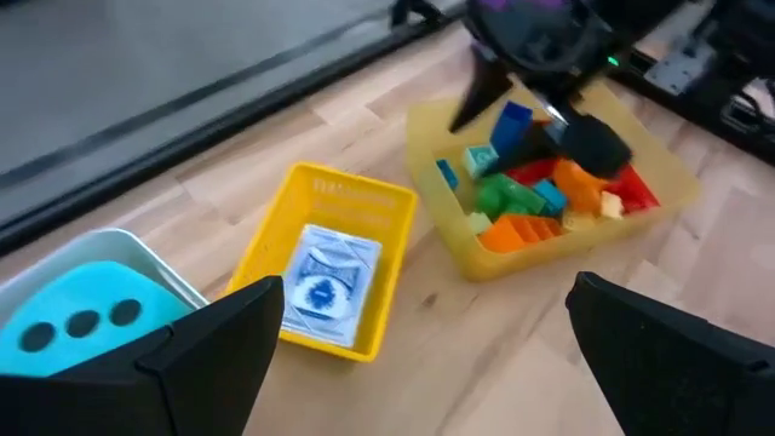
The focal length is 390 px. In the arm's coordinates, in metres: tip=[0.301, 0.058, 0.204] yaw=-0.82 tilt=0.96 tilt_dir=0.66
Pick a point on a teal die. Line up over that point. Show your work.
Teal die: pixel (73, 308)
Going straight down, the gripper lands at: (367, 415)
Offset right in the image: about -0.178 m
Offset up in the image: about 0.041 m
Image right, in the arm's axes = (cos(yaw), sin(yaw)) = (cos(-0.82), sin(-0.82)) = (0.682, -0.731)
Image up, in the arm's axes = (-sin(yaw), cos(yaw)) = (0.731, 0.682)
Move = offset right * image right + offset up * image up = -0.178 * (0.682, -0.731) + 0.041 * (0.731, 0.682) = (-0.091, 0.158) m
Target = tip + move = (0.301, 0.058) + (-0.091, 0.158) = (0.210, 0.216) m
Distance to move = sqrt((-0.091)^2 + 0.158^2) = 0.182 m
Lined up to begin with (within 0.02 m)? 0.182 >= 0.02, so no
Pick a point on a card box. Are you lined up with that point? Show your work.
Card box: pixel (322, 281)
Going straight down, the gripper lands at: (367, 415)
Offset right in the image: about -0.041 m
Offset up in the image: about 0.087 m
Image right, in the arm's axes = (cos(yaw), sin(yaw)) = (cos(-0.82), sin(-0.82)) = (0.682, -0.731)
Image up, in the arm's axes = (-sin(yaw), cos(yaw)) = (0.731, 0.682)
Move = offset right * image right + offset up * image up = -0.041 * (0.682, -0.731) + 0.087 * (0.731, 0.682) = (0.036, 0.089) m
Target = tip + move = (0.301, 0.058) + (0.036, 0.089) = (0.337, 0.147) m
Distance to move = sqrt(0.036^2 + 0.089^2) = 0.096 m
Lined up (within 0.02 m)? 0.096 >= 0.02, so no
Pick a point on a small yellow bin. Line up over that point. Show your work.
Small yellow bin: pixel (269, 230)
Going straight down, the gripper lands at: (367, 415)
Offset right in the image: about -0.086 m
Offset up in the image: about 0.125 m
Image right, in the arm's axes = (cos(yaw), sin(yaw)) = (cos(-0.82), sin(-0.82)) = (0.682, -0.731)
Image up, in the arm's axes = (-sin(yaw), cos(yaw)) = (0.731, 0.682)
Move = offset right * image right + offset up * image up = -0.086 * (0.682, -0.731) + 0.125 * (0.731, 0.682) = (0.033, 0.148) m
Target = tip + move = (0.301, 0.058) + (0.033, 0.148) = (0.334, 0.206) m
Distance to move = sqrt(0.033^2 + 0.148^2) = 0.152 m
Lined up to begin with (within 0.02 m)? 0.152 >= 0.02, so no
